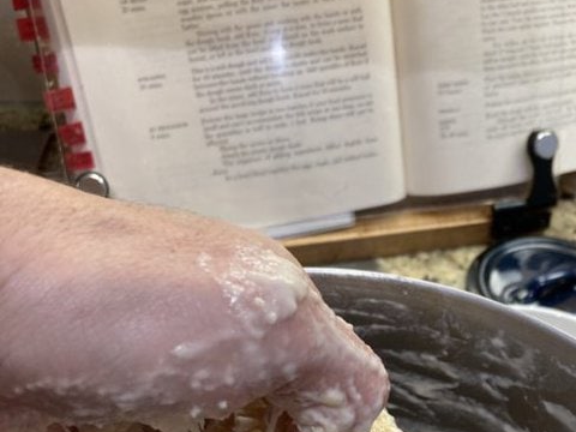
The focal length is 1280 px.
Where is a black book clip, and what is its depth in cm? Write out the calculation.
Location: (537, 195)
Edges: (510, 238), (555, 132)
Size in pixels = √((555 − 510)² + (238 − 132)²) = 115 px
Real size ≈ 5.5 cm
Depth = focal length × real size / size in pixels = 1280 × 5.5 / 115 = 61.2 cm
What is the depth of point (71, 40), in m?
0.553
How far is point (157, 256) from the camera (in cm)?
37.5
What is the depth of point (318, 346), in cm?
39.3
